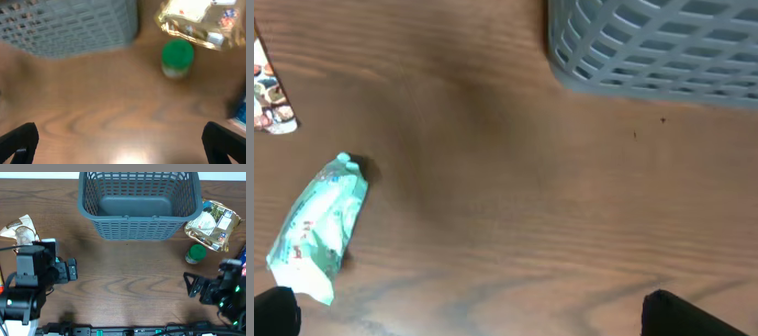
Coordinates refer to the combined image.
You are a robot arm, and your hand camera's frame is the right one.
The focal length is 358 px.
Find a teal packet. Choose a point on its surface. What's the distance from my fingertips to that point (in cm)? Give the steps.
Where the fingertips would meet: pixel (465, 307), depth ≈ 9.5 cm
Teal packet: pixel (319, 230), depth ≈ 27.4 cm
Forward = object depth − fingertip depth = 27.4 − 9.5 = 17.9 cm
Right of the fingertips ≈ -11.5 cm
Down from the fingertips ≈ 0.4 cm
Straight-line distance = √(forward² + right² + down²) = √(17.9² + (-11.5)² + 0.4²) = 21.3 cm
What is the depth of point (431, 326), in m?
0.31
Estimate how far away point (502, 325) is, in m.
0.32
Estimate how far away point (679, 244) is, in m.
0.35
